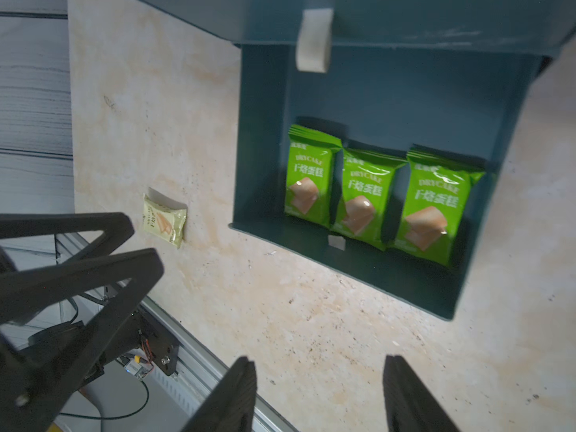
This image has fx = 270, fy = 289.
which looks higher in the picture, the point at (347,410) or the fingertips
the fingertips
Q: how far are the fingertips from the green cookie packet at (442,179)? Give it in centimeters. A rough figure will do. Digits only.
14
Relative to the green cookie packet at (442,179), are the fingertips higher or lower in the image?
lower
